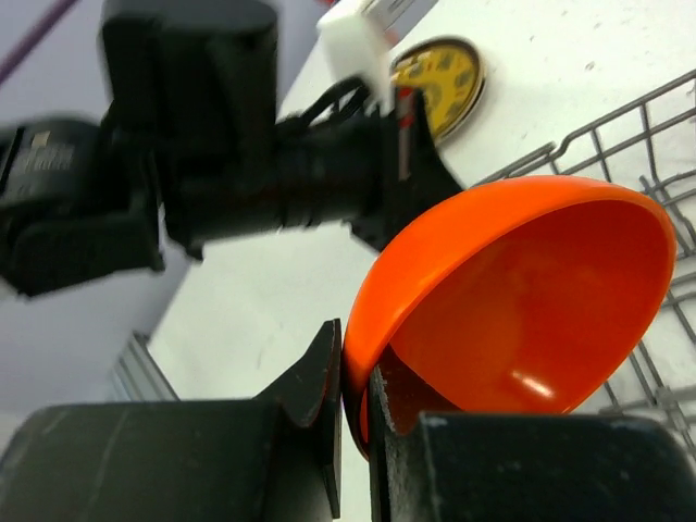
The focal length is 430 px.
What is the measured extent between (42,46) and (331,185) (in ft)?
1.716

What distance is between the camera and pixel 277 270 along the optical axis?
22.19 inches

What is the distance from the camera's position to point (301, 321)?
499 millimetres

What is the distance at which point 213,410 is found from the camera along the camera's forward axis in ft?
0.113

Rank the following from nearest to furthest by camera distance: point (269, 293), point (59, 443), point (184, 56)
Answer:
1. point (59, 443)
2. point (184, 56)
3. point (269, 293)

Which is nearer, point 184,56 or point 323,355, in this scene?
point 323,355

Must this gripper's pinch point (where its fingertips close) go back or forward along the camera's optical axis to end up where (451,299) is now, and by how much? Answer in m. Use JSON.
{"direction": "forward", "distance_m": 0.021}

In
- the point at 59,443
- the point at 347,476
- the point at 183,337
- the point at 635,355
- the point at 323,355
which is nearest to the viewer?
the point at 59,443

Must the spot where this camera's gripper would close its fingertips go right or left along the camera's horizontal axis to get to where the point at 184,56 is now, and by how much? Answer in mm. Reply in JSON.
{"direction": "left", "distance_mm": 62}

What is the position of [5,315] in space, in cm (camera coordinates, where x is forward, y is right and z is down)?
(58.5, -48.6, 6.7)

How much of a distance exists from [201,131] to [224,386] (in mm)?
433

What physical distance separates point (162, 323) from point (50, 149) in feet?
1.887

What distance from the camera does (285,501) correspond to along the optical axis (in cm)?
4.7

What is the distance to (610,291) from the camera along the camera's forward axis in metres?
0.159

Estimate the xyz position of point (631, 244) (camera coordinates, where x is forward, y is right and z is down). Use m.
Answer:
(0.140, 0.091, -0.008)

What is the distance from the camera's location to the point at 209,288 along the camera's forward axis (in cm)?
65.4

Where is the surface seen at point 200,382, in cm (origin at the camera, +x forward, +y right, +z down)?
(58.1, -21.3, 15.6)

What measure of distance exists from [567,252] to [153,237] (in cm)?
17.5

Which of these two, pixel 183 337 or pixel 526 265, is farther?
pixel 183 337

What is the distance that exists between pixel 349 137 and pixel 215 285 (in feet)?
1.553

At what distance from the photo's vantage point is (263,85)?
0.581 ft

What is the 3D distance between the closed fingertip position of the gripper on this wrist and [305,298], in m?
0.367

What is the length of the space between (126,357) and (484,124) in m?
0.660

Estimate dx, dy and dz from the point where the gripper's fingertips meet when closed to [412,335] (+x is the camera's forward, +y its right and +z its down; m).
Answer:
(0.015, 0.023, 0.008)

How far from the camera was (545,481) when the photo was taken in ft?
0.100

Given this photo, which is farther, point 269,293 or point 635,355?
point 269,293

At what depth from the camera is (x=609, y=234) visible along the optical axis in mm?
141
